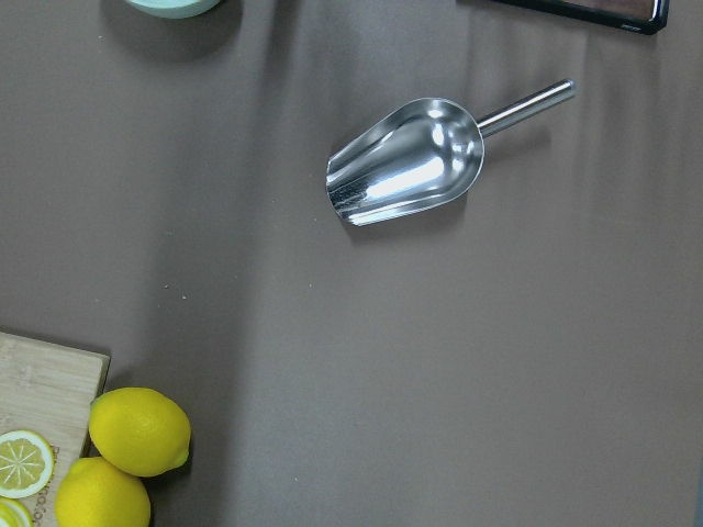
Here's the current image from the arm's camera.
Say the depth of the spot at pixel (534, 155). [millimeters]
about 509 millimeters
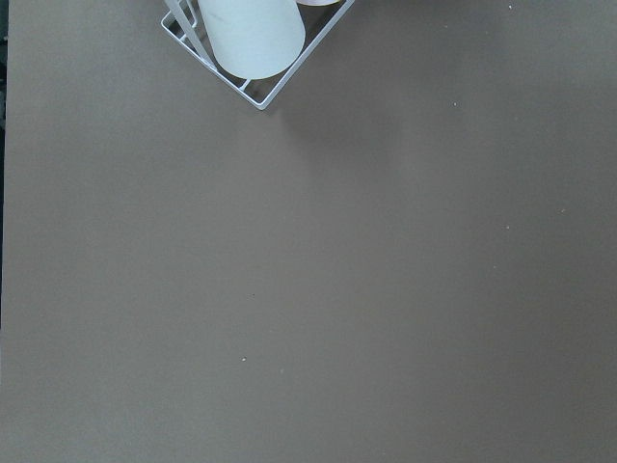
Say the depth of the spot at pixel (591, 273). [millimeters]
about 423 millimeters
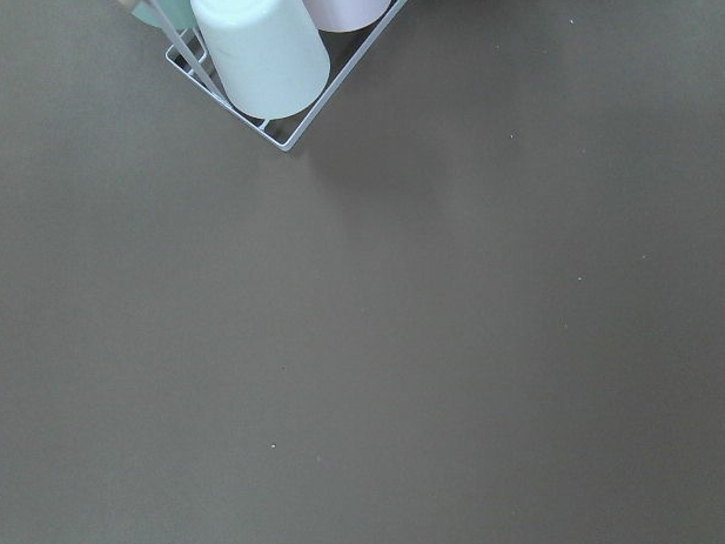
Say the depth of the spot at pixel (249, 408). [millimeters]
about 457 millimeters
